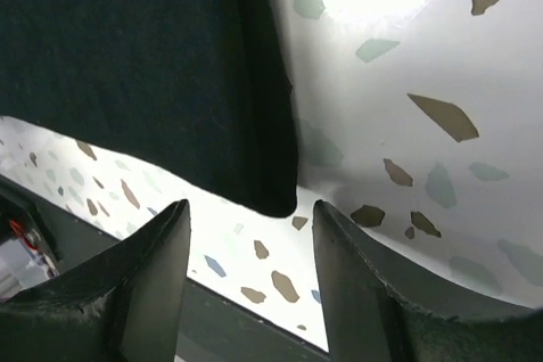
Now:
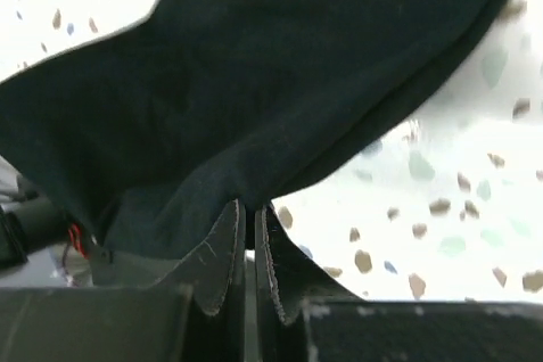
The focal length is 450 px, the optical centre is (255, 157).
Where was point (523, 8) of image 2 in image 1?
out of view
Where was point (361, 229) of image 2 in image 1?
[266, 242]
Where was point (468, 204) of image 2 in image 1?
[414, 214]
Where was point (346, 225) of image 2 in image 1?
[246, 235]
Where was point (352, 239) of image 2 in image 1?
[259, 255]
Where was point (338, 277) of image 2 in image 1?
[263, 301]
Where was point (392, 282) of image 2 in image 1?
hidden
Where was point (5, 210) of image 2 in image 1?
out of view
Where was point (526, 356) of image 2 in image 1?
on the gripper
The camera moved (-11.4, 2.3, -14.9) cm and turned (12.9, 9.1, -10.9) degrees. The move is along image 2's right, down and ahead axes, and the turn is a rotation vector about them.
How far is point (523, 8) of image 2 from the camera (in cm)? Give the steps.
In image 1: out of view, so can't triangulate
Estimated depth ≈ 23.6 cm
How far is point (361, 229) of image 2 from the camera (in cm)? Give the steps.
In image 1: (266, 242)
Lens distortion: small
Without the rotation = (266, 242) rotated by (-12.9, -9.1, 10.9) degrees = (164, 348)
Shift in x = 164 - 361 = -197 px
Pixels from centre = 164 - 255 = -91 px
Depth = (focal length * move right - pixels from centre * move ahead) / shift = (450 * (-11.4) - (-91) * (-14.9)) / (-197) = (-5130 - 1355.9) / (-197) = -6485.9 / (-197) = 32.9 cm
